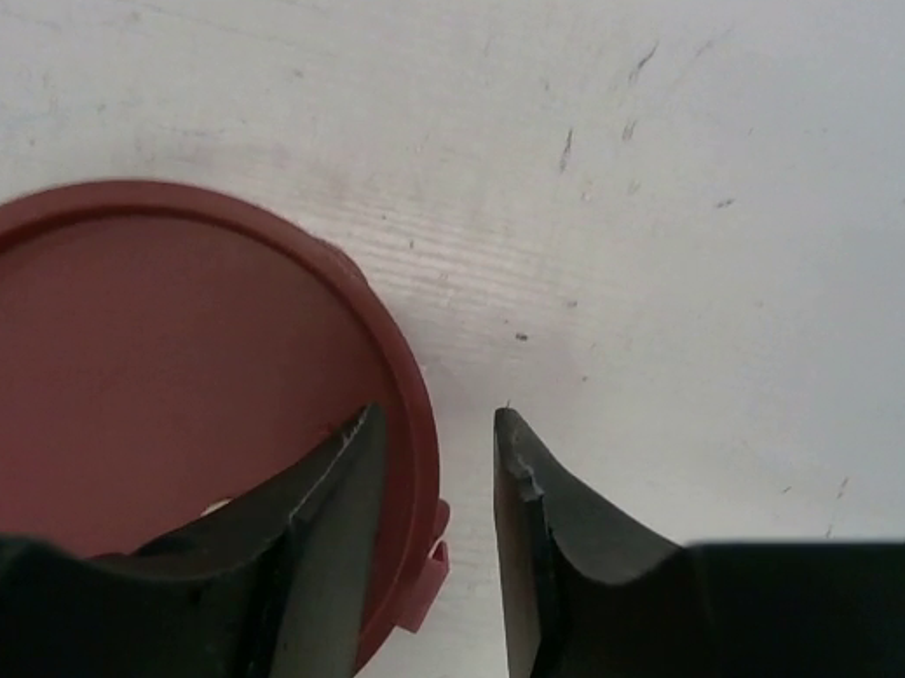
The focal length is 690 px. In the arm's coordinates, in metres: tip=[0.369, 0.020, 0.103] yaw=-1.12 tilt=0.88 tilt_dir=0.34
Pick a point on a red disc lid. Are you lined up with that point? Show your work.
Red disc lid: pixel (129, 349)
Spot straight below the gripper: (429, 411)
Offset right in the image ~ -0.074 m
Offset up in the image ~ 0.016 m
Image right, in the arm's axes = (cos(yaw), sin(yaw)) = (cos(-1.12), sin(-1.12)) = (0.436, -0.900)
Image up, in the arm's axes = (-sin(yaw), cos(yaw)) = (0.900, 0.436)
Move = offset right * image right + offset up * image up = -0.074 * (0.436, -0.900) + 0.016 * (0.900, 0.436) = (-0.018, 0.074) m
New position = tip + move = (0.369, 0.020) + (-0.018, 0.074) = (0.351, 0.094) m
Length of the move = sqrt((-0.018)**2 + 0.074**2) = 0.076 m
Lined up (within 0.02 m)? 0.076 >= 0.02, so no
